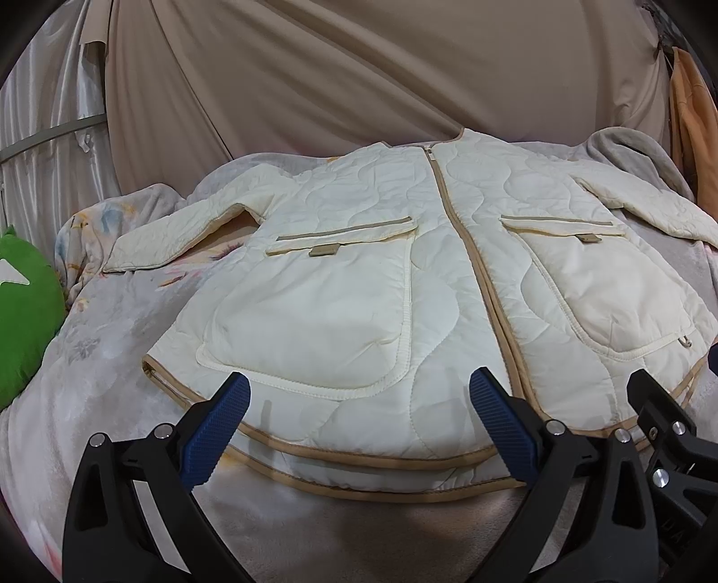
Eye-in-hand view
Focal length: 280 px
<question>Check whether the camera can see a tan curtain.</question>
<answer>Yes</answer>
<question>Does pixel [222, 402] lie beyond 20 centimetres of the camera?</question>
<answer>No</answer>
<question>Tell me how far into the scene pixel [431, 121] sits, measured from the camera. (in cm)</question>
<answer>49.1</answer>
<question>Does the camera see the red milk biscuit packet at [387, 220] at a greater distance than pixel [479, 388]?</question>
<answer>Not in frame</answer>
